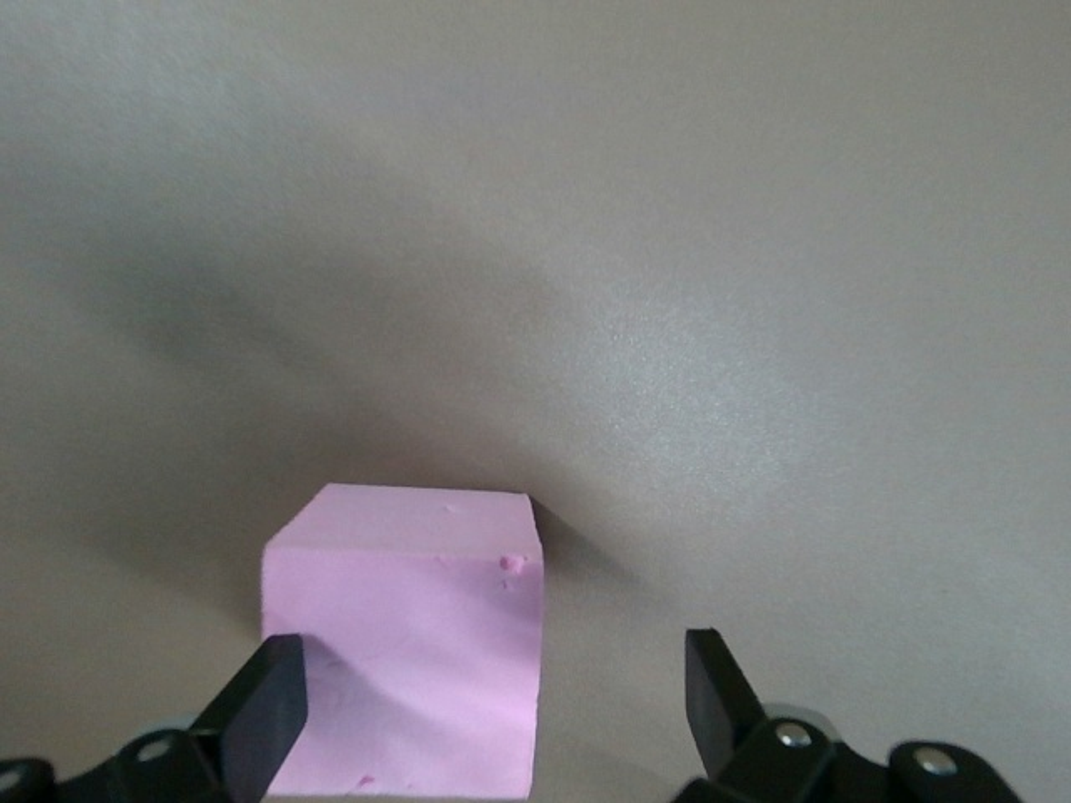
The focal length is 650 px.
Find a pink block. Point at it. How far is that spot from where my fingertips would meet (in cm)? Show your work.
Where the fingertips would meet: at (496, 639), depth ≈ 16.4 cm
Pink block: at (410, 586), depth ≈ 14.5 cm
Ahead = object depth − fingertip depth = 14.5 − 16.4 = -1.9 cm
Right of the fingertips ≈ -1.8 cm
Down from the fingertips ≈ -1.9 cm
Total distance = √(ahead² + right² + down²) = √((-1.9)² + (-1.8)² + (-1.9)²) = 3.2 cm
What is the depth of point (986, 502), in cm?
21.3
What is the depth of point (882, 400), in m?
0.21
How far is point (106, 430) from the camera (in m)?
0.19
